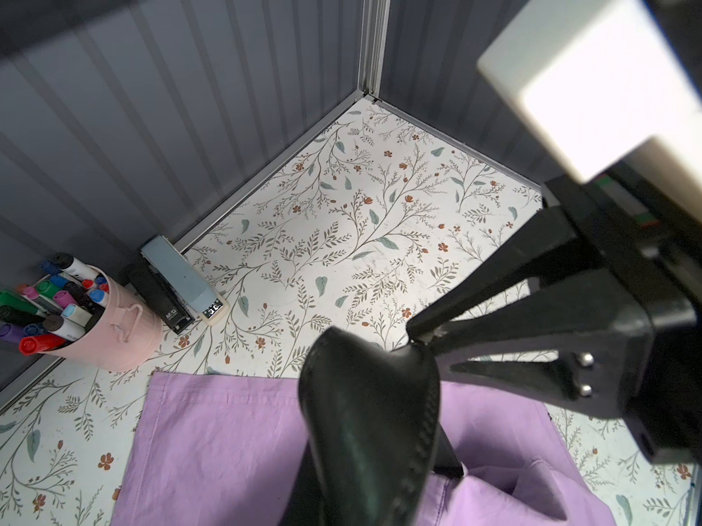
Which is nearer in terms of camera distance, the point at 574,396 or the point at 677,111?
the point at 677,111

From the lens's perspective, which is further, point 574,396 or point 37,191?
point 37,191

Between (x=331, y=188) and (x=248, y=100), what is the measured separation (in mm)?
187

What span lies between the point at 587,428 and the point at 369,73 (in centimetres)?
71.4

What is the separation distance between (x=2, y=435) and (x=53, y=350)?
0.594 ft

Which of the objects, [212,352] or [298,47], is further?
[298,47]

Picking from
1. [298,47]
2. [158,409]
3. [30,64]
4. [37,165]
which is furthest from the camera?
[298,47]

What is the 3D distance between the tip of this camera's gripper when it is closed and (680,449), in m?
0.11

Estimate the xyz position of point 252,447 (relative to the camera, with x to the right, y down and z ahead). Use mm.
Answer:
(-120, 208, 352)

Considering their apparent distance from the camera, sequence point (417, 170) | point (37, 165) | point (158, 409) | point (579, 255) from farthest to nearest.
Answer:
point (417, 170) > point (158, 409) > point (37, 165) > point (579, 255)

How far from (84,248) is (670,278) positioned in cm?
52.9

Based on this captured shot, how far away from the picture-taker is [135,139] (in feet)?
1.17

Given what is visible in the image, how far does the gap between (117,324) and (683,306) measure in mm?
423

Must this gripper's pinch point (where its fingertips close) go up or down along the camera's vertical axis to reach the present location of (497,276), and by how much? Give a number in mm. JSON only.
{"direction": "up", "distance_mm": 45}

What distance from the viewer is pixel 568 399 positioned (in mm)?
125

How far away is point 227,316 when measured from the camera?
0.42 meters

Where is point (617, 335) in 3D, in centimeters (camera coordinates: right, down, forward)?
(7.9, 2.0, 9.2)

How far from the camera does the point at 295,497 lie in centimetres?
6.4

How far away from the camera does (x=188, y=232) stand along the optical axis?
0.49 m

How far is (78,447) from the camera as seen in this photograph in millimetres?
341

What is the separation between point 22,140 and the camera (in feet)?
0.89

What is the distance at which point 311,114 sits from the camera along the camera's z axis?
61.3 centimetres

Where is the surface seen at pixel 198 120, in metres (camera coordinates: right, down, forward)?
(-0.218, -0.190, 0.412)

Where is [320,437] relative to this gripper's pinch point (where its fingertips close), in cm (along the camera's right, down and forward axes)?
(-0.3, -1.5, -3.2)

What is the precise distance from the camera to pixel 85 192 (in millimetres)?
341

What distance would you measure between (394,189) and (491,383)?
0.45 meters

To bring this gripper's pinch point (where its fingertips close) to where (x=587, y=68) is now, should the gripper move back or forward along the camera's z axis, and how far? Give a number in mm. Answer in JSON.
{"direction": "back", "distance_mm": 42}
